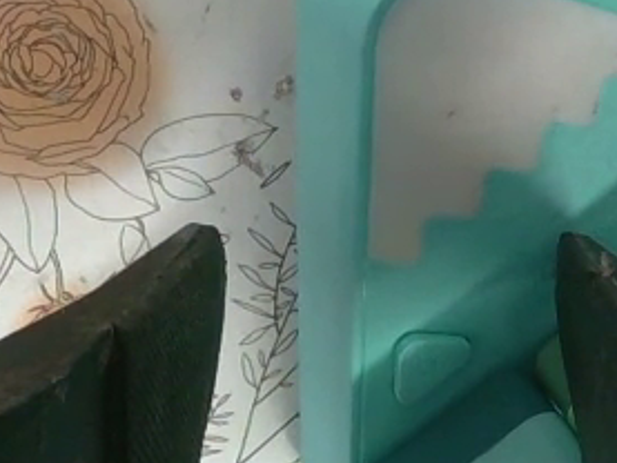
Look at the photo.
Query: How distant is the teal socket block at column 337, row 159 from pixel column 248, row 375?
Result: approximately 7.7cm
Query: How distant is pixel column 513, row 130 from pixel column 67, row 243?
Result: approximately 9.0cm
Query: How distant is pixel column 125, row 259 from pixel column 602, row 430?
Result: approximately 9.9cm
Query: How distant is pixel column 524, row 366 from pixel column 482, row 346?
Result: approximately 1.1cm
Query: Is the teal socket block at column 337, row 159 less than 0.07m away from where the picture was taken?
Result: no
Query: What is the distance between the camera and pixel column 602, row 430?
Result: approximately 11.4cm
